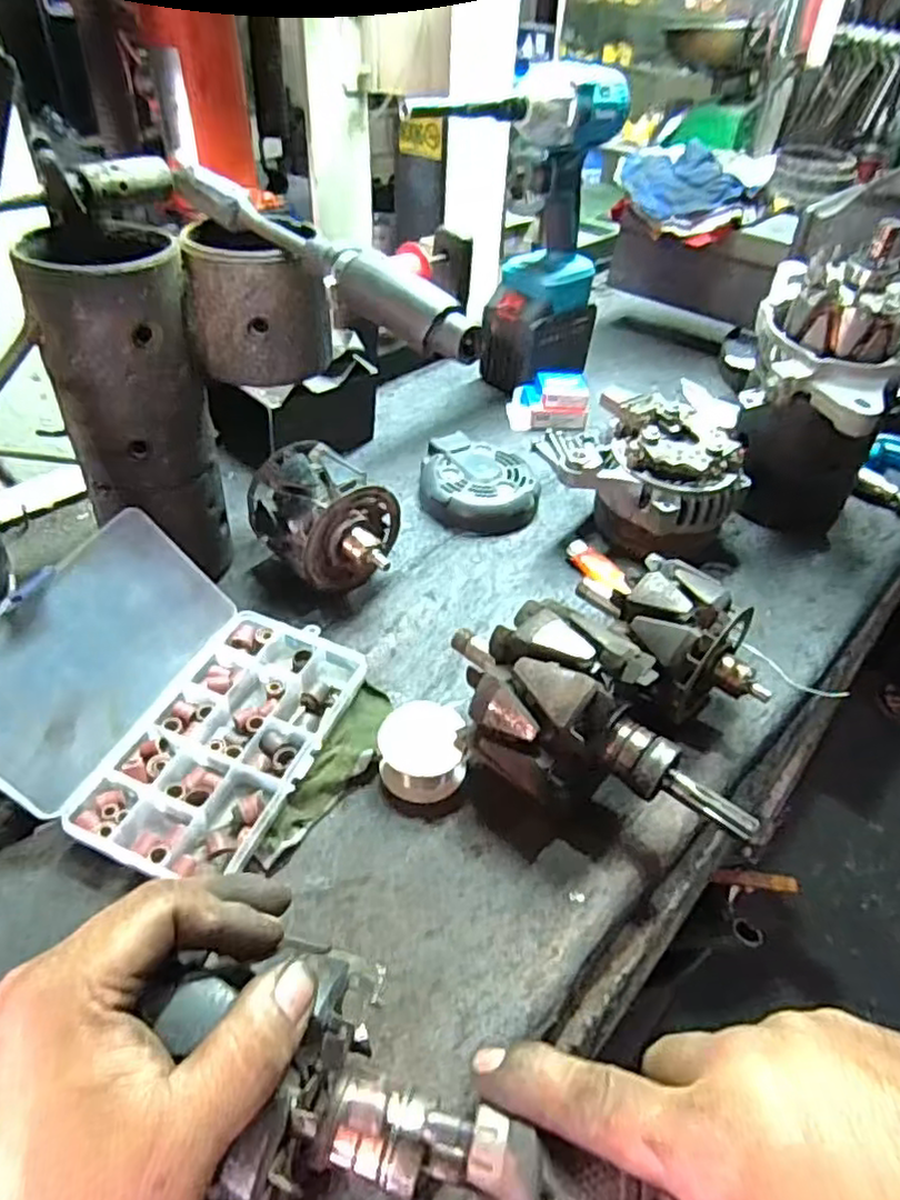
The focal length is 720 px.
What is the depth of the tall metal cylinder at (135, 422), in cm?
47.4
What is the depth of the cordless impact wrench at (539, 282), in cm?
71.1
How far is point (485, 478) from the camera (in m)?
0.625
